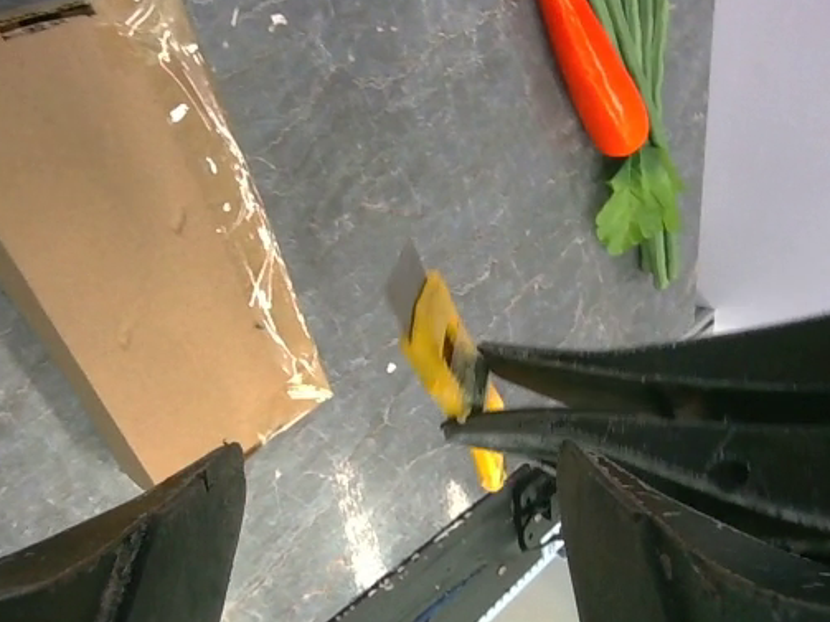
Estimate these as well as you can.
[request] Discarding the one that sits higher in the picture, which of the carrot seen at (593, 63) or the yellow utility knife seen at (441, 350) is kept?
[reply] the yellow utility knife
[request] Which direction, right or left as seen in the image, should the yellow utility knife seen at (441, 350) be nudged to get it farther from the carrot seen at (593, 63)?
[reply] left
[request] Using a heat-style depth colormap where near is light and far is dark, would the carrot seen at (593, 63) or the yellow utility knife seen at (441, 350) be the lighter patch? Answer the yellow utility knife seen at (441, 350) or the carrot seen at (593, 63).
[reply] the yellow utility knife
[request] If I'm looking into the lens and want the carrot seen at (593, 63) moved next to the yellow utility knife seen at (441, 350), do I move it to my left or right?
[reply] right
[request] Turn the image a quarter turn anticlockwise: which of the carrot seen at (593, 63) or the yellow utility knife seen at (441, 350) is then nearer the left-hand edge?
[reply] the carrot
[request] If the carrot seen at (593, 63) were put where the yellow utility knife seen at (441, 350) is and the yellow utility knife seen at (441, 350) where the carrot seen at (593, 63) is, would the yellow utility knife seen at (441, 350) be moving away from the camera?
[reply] yes
